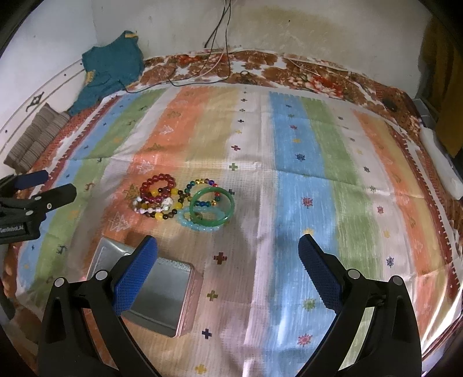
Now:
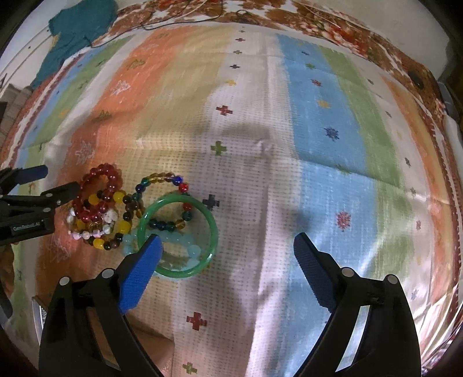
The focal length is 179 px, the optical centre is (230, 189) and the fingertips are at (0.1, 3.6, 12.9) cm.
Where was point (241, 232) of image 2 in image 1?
[246, 204]
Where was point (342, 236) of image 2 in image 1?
[307, 210]
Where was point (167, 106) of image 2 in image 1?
[202, 145]
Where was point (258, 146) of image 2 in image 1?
[254, 164]
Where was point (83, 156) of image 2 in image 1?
[143, 169]
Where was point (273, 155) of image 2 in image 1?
[262, 168]
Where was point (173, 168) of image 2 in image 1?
[208, 176]
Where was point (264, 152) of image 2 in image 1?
[257, 168]
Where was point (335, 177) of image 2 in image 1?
[299, 178]
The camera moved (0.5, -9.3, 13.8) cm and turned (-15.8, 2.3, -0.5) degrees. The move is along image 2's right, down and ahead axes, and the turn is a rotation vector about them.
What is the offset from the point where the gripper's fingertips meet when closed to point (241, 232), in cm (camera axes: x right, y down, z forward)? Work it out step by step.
Same point in image 1: (246, 204)
Lens distortion: small
Corrected for the turn = (246, 204) rotated by (15.8, -2.3, 0.5) degrees = (239, 154)
Disparity in y = 154 - 232 = -78 px
Pixels from centre = 154 - 189 = -35 px
Depth = (focal length * move down - pixels from centre * move ahead) / disparity = (179 * (-9.3) - (-35) * 13.8) / (-78) = (-1664.7 - (-483)) / (-78) = -1181.7 / (-78) = 15.2 cm
Right of the camera = (x - centre x) * depth / focal length = (241 - 230) * 15.2 / 179 = 0.9 cm
Down from the camera = (y - centre y) * depth / focal length = (232 - 189) * 15.2 / 179 = 3.7 cm
From the fingertips = (right, down, depth) - fingertips = (0.9, 3.7, 15.2) - (0.1, 3.6, 12.9) = (0.8, 0.1, 2.3) cm
Between the fingers? no
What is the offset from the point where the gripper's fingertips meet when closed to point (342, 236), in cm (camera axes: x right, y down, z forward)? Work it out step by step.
Same point in image 1: (307, 210)
Lens distortion: too large to triangulate
Estimated depth: about 15.6 cm
Right of the camera: about 11.8 cm
Down from the camera: about 4.9 cm
From the fingertips = (right, down, depth) - fingertips = (11.8, 4.9, 15.6) - (0.1, 3.6, 12.9) = (11.7, 1.3, 2.7) cm
Between the fingers? no
